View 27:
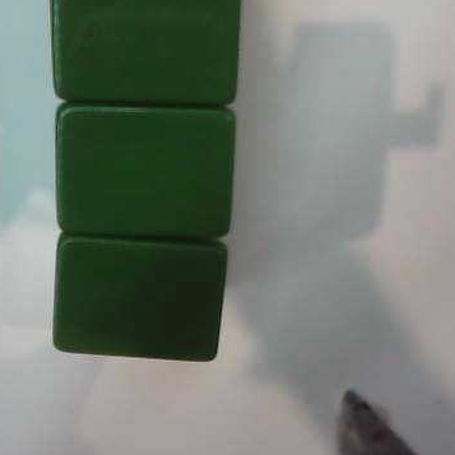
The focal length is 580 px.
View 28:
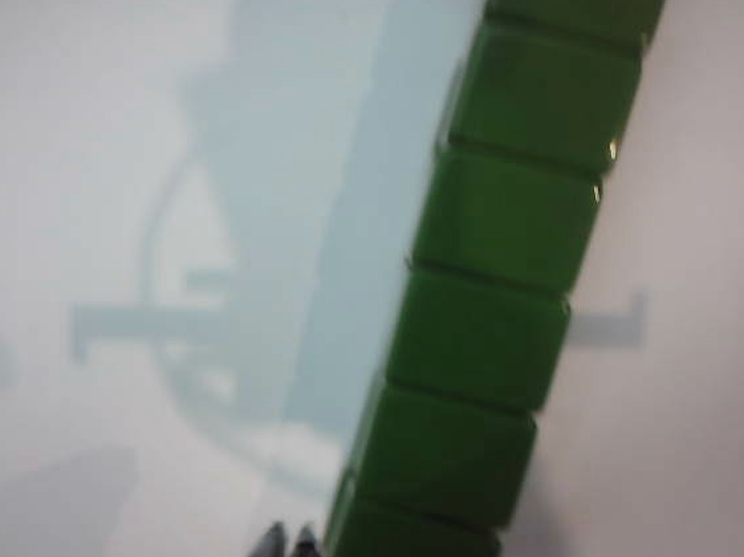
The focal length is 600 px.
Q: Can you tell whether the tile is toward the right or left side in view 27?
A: Left
